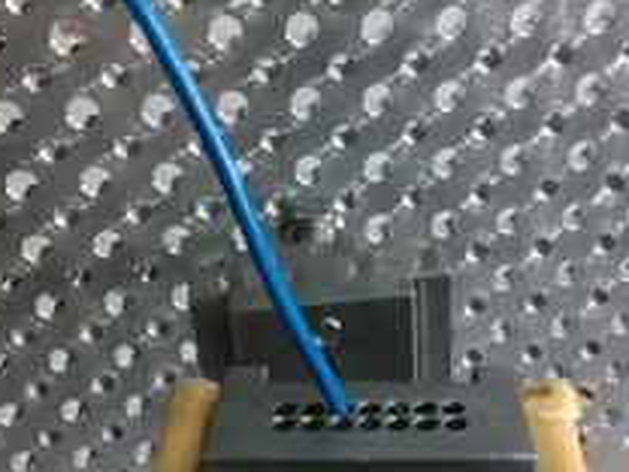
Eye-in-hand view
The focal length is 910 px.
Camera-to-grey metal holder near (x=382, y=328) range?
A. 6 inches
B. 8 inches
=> A
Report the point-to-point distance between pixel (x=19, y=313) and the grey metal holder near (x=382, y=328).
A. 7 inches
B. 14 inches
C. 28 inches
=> A
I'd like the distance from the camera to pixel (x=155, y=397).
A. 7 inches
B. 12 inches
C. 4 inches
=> B
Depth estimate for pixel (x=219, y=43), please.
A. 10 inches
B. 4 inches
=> A
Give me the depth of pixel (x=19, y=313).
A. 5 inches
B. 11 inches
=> B
